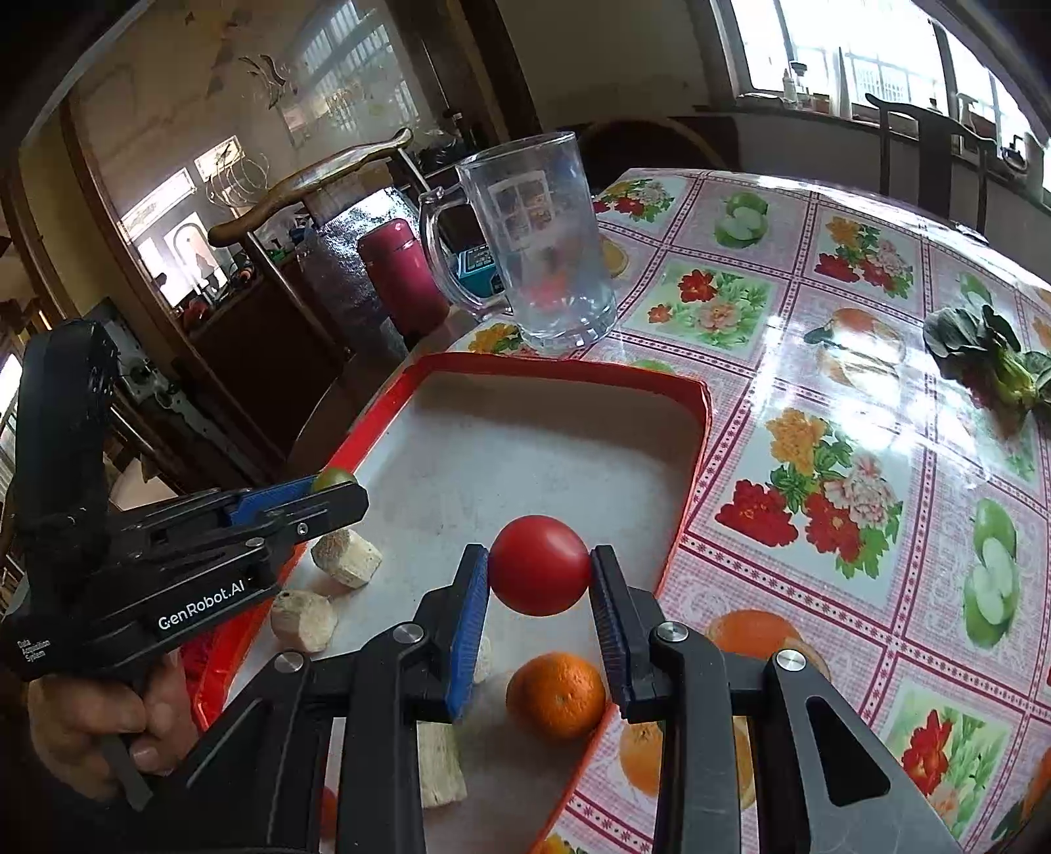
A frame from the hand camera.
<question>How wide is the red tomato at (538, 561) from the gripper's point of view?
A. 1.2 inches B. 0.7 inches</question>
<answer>A.</answer>
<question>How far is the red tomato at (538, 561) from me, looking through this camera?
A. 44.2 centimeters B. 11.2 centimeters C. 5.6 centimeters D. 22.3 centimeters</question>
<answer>B.</answer>
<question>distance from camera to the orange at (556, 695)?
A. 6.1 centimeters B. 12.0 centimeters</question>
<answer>B.</answer>
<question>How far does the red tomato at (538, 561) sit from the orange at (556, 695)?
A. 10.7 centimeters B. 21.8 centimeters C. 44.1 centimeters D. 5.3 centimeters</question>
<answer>D.</answer>
